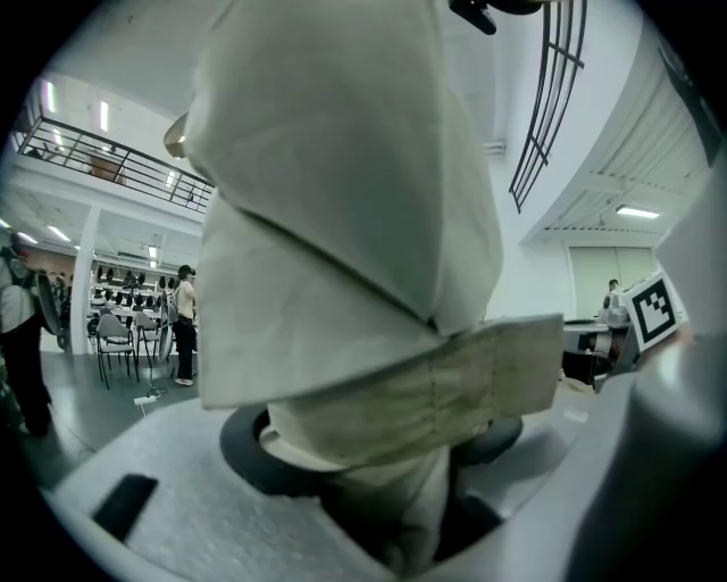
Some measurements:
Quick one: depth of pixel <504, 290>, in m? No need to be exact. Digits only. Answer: 2.94
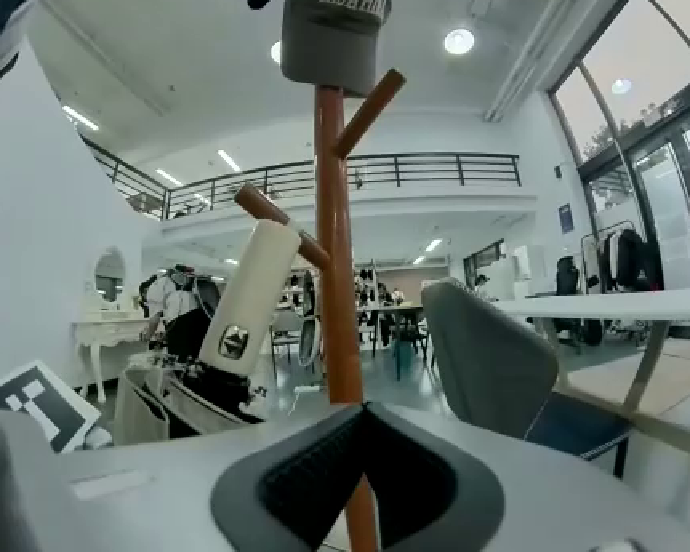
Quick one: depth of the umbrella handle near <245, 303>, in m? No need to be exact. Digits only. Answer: 0.13
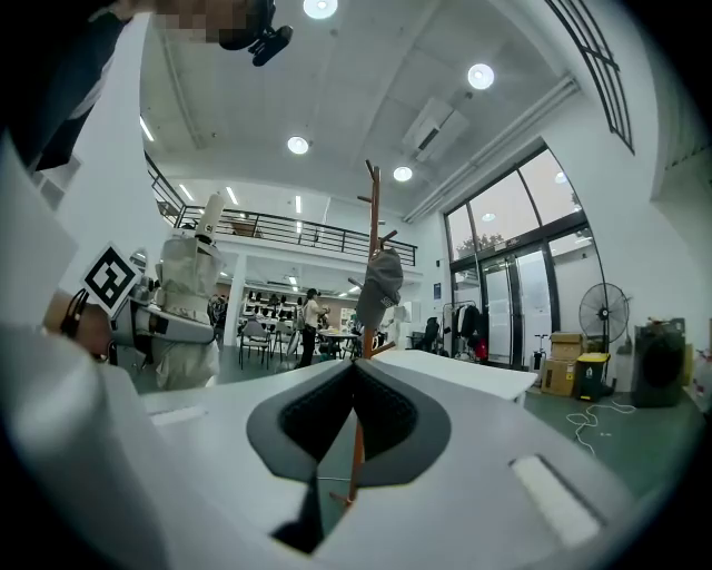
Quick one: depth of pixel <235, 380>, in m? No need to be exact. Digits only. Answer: 1.87
